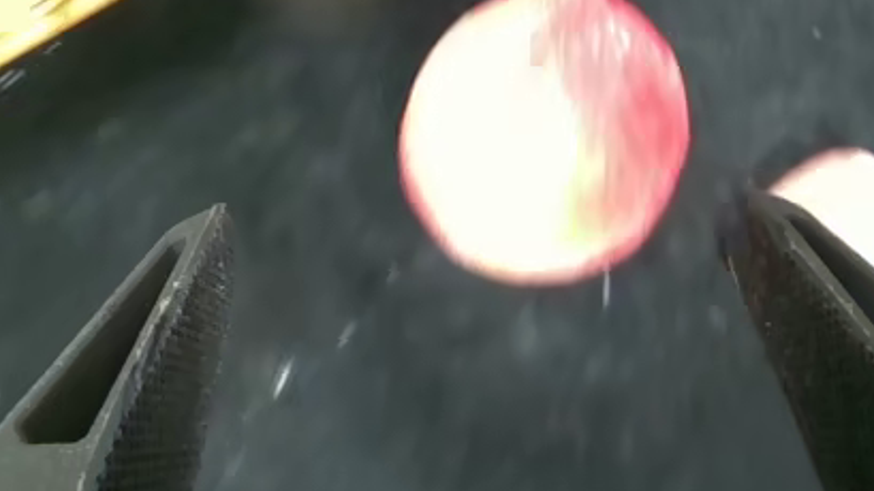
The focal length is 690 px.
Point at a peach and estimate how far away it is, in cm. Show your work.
Position in the image: (545, 131)
Endpoints: (419, 70), (669, 195)
Apparent size = sqrt((669 - 419)^2 + (195 - 70)^2) = 280 px
Real size: about 6.6 cm
Depth = focal length * real size / apparent size = 690 * 6.6 / 280 = 16.3 cm
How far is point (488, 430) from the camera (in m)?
0.21
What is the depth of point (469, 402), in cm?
21.0
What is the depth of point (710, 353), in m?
0.22
